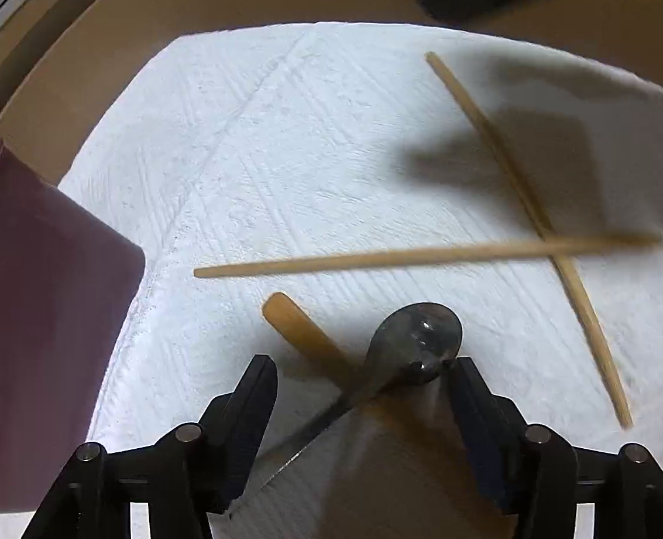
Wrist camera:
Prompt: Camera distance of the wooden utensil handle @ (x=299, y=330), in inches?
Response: 5.4

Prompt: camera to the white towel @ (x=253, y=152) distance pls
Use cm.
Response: 17.7

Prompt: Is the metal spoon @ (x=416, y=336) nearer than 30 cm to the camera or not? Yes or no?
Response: yes

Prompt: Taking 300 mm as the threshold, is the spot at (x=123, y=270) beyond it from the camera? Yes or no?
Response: no

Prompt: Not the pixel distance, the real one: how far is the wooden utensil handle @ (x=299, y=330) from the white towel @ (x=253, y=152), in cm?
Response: 9.7

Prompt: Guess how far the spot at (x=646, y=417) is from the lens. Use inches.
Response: 3.4

